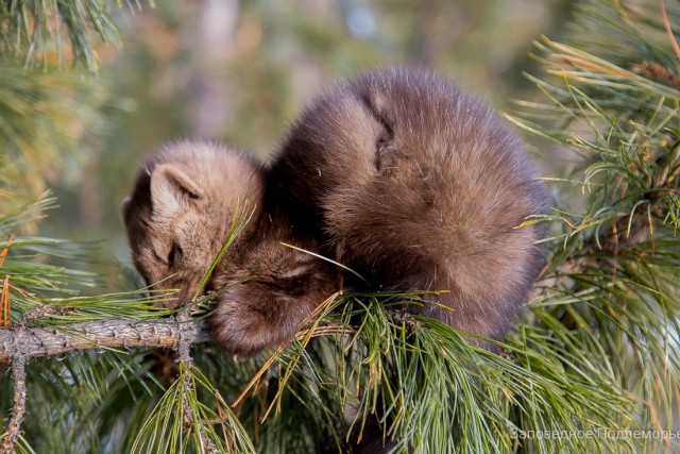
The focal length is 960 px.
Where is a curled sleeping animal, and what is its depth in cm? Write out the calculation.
Pixel: (352, 208)
Edges: (129, 234), (543, 192)
Apparent size = √((543 - 129)² + (234 - 192)²) = 416 px
Physical size ≈ 25.0 cm
Distance = focal length · physical size / apparent size = 960 · 25.0 / 416 = 57.7 cm
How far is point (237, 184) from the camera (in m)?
0.634
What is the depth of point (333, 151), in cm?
58.9
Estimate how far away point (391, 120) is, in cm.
58.4
